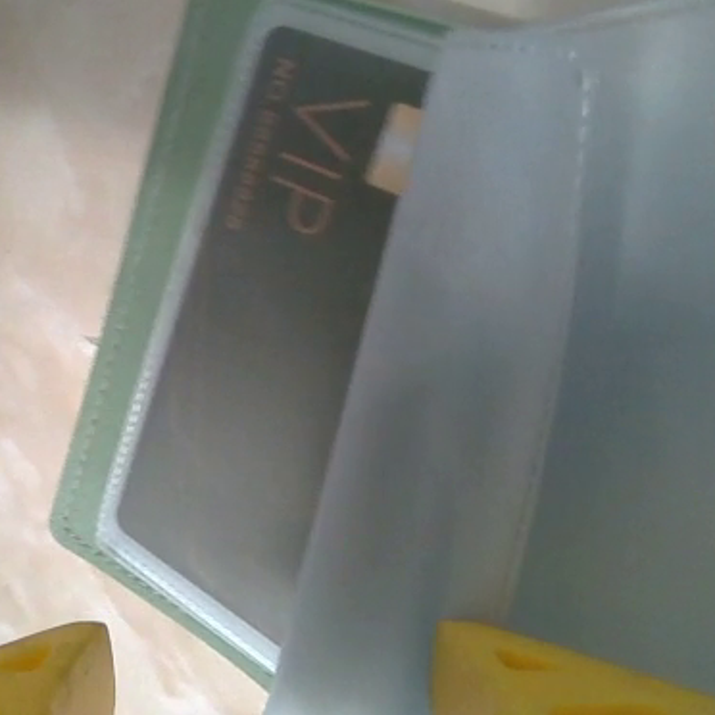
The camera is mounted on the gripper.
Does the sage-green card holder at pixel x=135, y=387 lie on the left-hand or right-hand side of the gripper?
left
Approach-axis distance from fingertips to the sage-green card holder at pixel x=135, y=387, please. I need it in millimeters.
55
